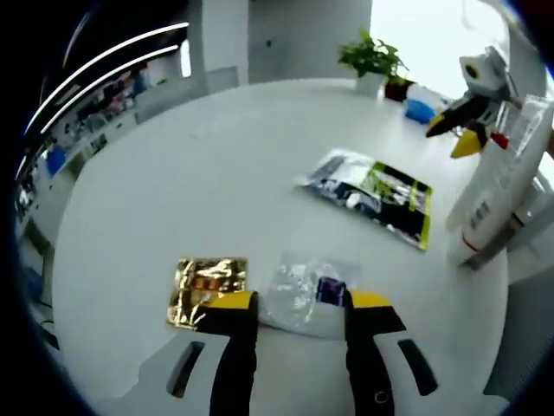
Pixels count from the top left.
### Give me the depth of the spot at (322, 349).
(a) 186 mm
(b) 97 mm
b

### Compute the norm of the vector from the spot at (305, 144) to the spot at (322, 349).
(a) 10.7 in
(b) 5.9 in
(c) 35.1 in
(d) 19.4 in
a

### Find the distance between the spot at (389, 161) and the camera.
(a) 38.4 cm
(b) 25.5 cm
b

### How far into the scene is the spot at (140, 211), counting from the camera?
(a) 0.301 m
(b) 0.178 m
b

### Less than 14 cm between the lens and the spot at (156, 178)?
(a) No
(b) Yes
a

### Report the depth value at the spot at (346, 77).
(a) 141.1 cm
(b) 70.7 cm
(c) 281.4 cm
a

